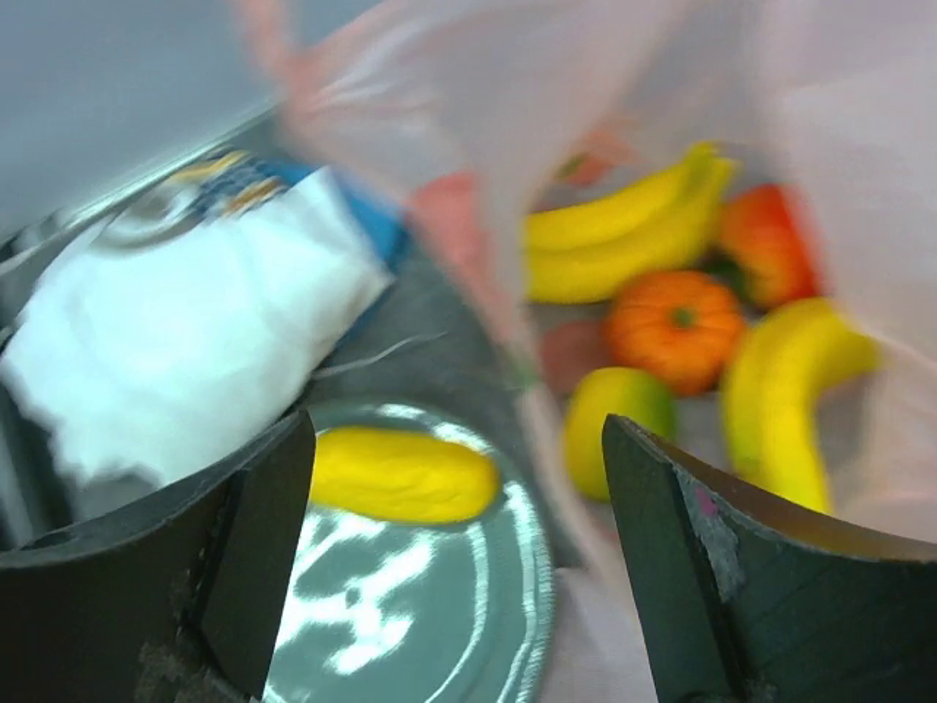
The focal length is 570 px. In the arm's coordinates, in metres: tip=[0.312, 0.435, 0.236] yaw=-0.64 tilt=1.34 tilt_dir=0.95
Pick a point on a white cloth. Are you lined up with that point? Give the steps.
White cloth: at (154, 355)
Going straight down, the gripper lands at: (488, 548)
Offset right in the image ≈ -0.207 m
Offset up in the image ≈ 0.116 m
Image right, in the arm's axes = (cos(yaw), sin(yaw)) = (cos(-0.64), sin(-0.64)) = (0.802, -0.597)
Image up, in the arm's axes = (-sin(yaw), cos(yaw)) = (0.597, 0.802)
Move = offset right · image right + offset up · image up = -0.207 · (0.802, -0.597) + 0.116 · (0.597, 0.802) = (-0.097, 0.217) m
Target = tip + move = (0.312, 0.435) + (-0.097, 0.217) = (0.215, 0.652) m
Length of the move = √((-0.097)² + 0.217²) = 0.238 m
Lined up (within 0.02 m)? 0.238 ≥ 0.02, so no
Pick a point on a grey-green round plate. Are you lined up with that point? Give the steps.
Grey-green round plate: at (401, 614)
Going straight down, the gripper lands at: (488, 548)
Offset right in the image ≈ -0.049 m
Offset up in the image ≈ -0.034 m
Image right, in the arm's axes = (cos(yaw), sin(yaw)) = (cos(-0.64), sin(-0.64)) = (0.802, -0.597)
Image up, in the arm's axes = (-sin(yaw), cos(yaw)) = (0.597, 0.802)
Move = offset right · image right + offset up · image up = -0.049 · (0.802, -0.597) + (-0.034) · (0.597, 0.802) = (-0.060, 0.002) m
Target = tip + move = (0.312, 0.435) + (-0.060, 0.002) = (0.252, 0.437) m
Length of the move = √((-0.060)² + 0.002²) = 0.060 m
Lined up (within 0.02 m)? 0.060 ≥ 0.02, so no
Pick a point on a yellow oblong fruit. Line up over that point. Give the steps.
Yellow oblong fruit: at (382, 475)
Going straight down, the gripper lands at: (488, 548)
Offset right in the image ≈ -0.053 m
Offset up in the image ≈ 0.031 m
Image right, in the arm's axes = (cos(yaw), sin(yaw)) = (cos(-0.64), sin(-0.64)) = (0.802, -0.597)
Image up, in the arm's axes = (-sin(yaw), cos(yaw)) = (0.597, 0.802)
Move = offset right · image right + offset up · image up = -0.053 · (0.802, -0.597) + 0.031 · (0.597, 0.802) = (-0.024, 0.057) m
Target = tip + move = (0.312, 0.435) + (-0.024, 0.057) = (0.288, 0.492) m
Length of the move = √((-0.024)² + 0.057²) = 0.062 m
Lined up before moving (within 0.02 m)? 0.062 ≥ 0.02, so no
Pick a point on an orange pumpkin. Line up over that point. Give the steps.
Orange pumpkin: at (675, 322)
Going straight down, the gripper lands at: (488, 548)
Offset right in the image ≈ 0.113 m
Offset up in the image ≈ 0.116 m
Image right, in the arm's axes = (cos(yaw), sin(yaw)) = (cos(-0.64), sin(-0.64)) = (0.802, -0.597)
Image up, in the arm's axes = (-sin(yaw), cos(yaw)) = (0.597, 0.802)
Move = offset right · image right + offset up · image up = 0.113 · (0.802, -0.597) + 0.116 · (0.597, 0.802) = (0.160, 0.026) m
Target = tip + move = (0.312, 0.435) + (0.160, 0.026) = (0.472, 0.461) m
Length of the move = √(0.160² + 0.026²) = 0.162 m
Lined up before moving (within 0.02 m)? 0.162 ≥ 0.02, so no
